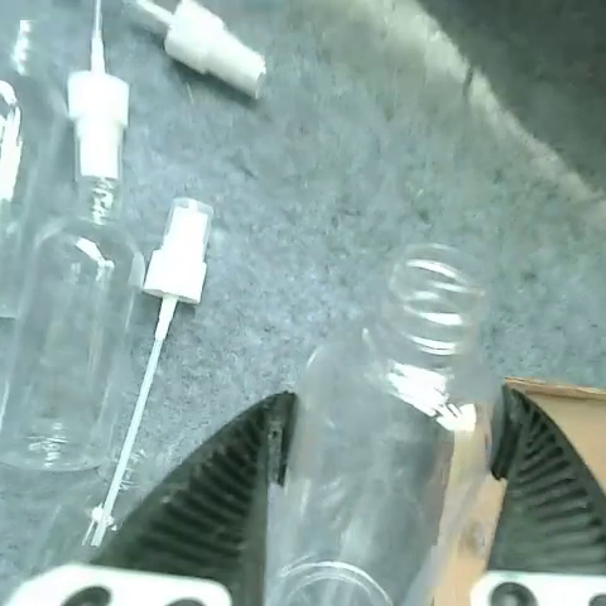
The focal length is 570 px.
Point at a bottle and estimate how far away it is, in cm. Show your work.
Position in the image: (14, 110)
Edge pixels: (13, 43), (13, 316)
Apparent span = 316 - 43 = 273 px
True span: about 11.5 cm
Depth = focal length * true span / apparent span = 570 * 11.5 / 273 = 24.0 cm
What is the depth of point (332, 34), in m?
0.26
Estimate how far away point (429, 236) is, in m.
0.27
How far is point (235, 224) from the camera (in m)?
0.25
